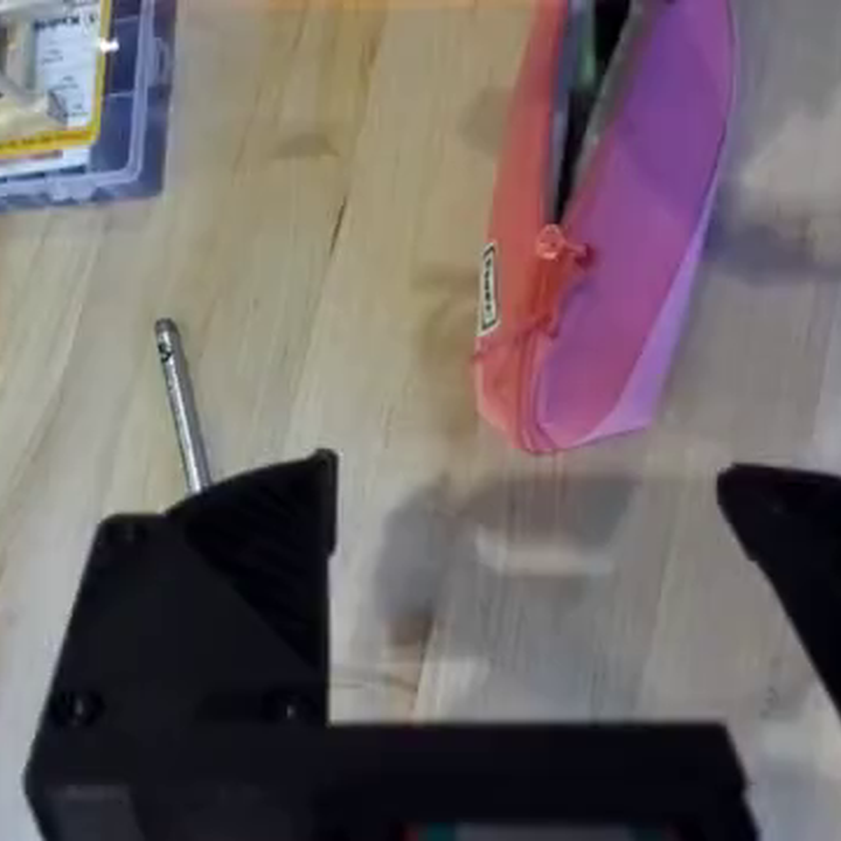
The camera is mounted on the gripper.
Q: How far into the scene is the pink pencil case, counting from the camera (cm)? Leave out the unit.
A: 31.0
